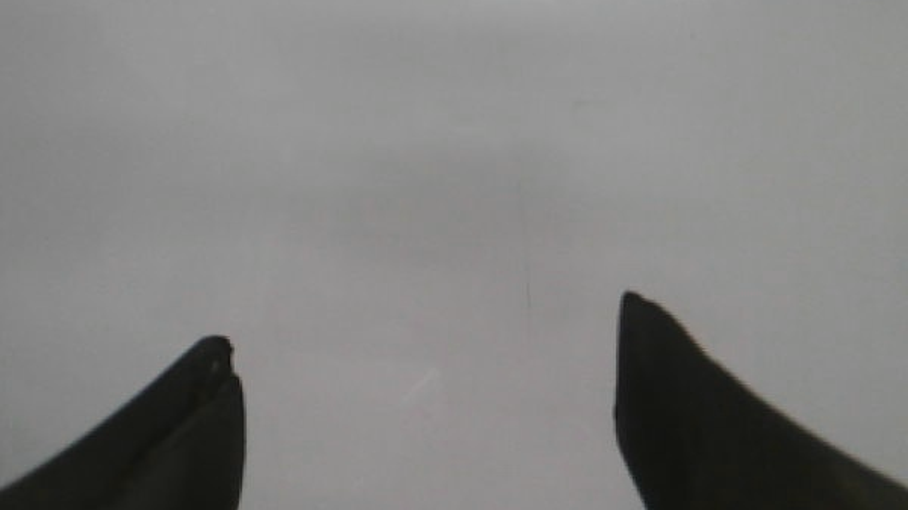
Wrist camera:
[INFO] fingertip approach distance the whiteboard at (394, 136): 0.239 m.
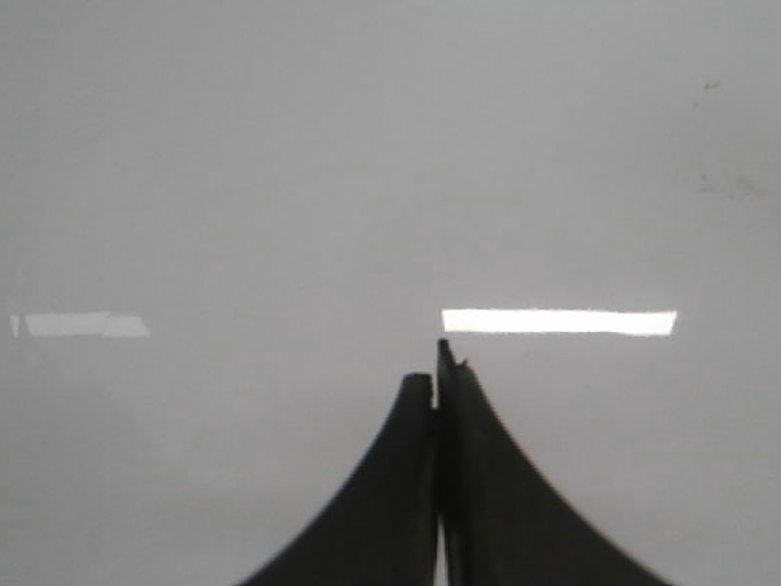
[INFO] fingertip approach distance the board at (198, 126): 0.317 m.
